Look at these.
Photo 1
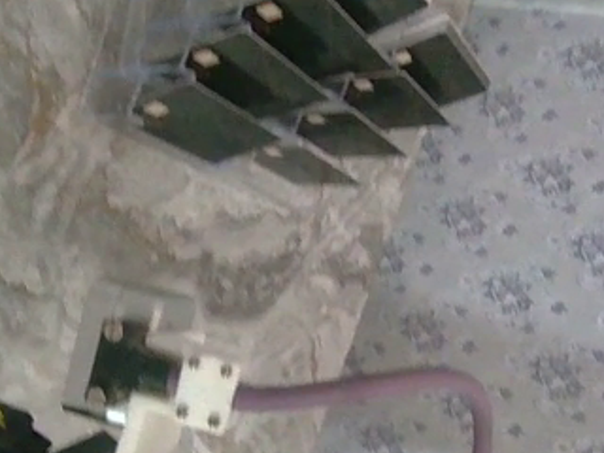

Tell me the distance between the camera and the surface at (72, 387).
About 20.2 cm.

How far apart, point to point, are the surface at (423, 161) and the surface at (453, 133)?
My estimate is 4.0 cm.

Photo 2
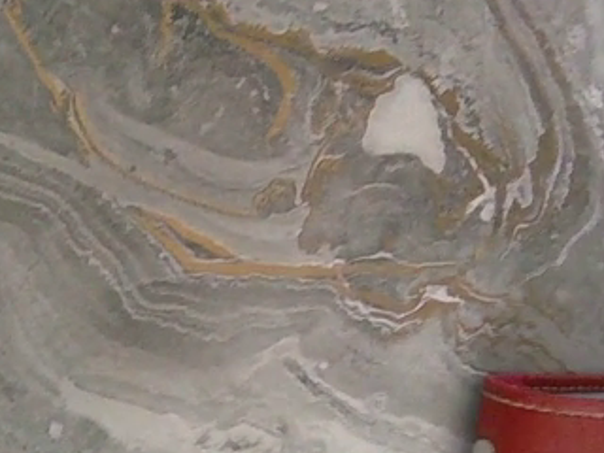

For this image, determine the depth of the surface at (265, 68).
Close to 13.7 cm.

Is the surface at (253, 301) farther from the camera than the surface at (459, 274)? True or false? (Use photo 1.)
false

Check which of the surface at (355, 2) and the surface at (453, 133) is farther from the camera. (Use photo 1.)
The surface at (453, 133) sits farther back.

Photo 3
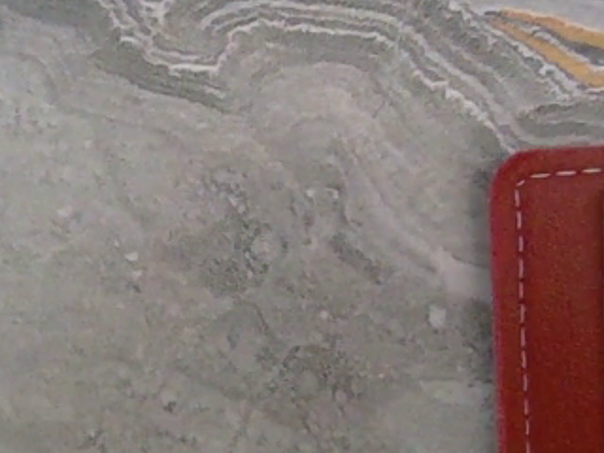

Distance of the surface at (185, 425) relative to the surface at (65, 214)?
3.3 cm

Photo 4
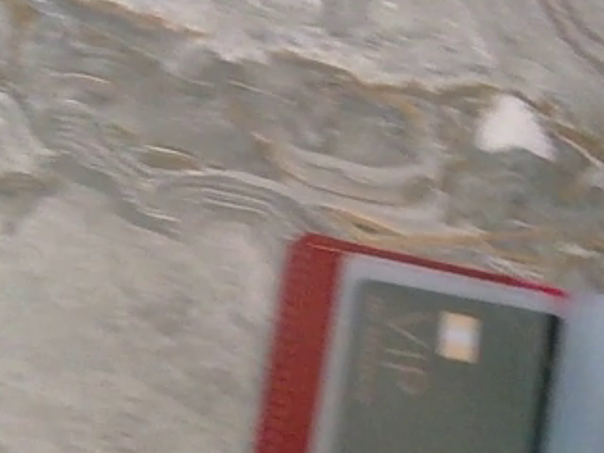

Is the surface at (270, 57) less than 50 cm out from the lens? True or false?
true

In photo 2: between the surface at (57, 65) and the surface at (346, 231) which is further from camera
The surface at (346, 231) lies farther out.

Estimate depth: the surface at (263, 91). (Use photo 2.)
13.7 cm or so.

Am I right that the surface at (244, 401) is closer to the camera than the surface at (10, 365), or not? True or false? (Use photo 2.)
false

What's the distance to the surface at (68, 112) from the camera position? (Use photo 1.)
Somewhere near 34.6 cm.

